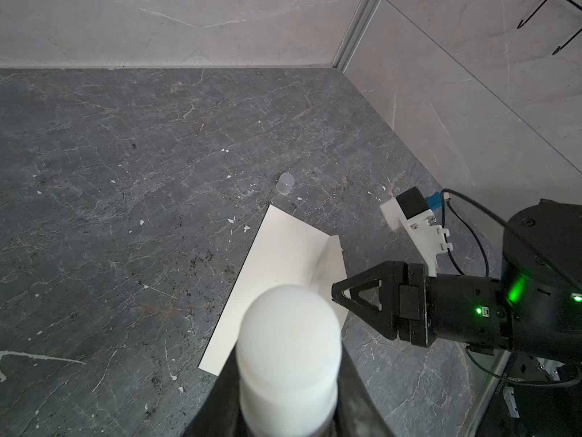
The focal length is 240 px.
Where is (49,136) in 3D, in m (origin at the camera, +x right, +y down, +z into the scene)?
(-0.322, -0.103, 0.319)

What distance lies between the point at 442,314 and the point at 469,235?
40.6 centimetres

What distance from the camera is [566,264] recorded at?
0.486 ft

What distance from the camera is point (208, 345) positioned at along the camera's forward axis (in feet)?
0.89

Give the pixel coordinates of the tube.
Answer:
(288, 329)

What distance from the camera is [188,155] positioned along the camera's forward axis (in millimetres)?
382

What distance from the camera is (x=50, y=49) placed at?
372mm

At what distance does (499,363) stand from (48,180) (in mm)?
687

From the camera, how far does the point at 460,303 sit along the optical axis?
22.2 centimetres

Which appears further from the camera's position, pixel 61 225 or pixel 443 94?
pixel 443 94

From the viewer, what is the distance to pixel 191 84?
0.46 metres

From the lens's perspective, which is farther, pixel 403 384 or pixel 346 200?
pixel 346 200

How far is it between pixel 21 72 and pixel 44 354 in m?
0.38

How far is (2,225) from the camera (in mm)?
257

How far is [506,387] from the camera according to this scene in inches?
14.52

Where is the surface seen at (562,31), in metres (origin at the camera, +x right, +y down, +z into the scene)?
(0.478, -0.306, 0.415)

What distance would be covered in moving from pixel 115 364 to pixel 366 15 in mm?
856

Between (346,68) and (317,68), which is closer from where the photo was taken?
(317,68)
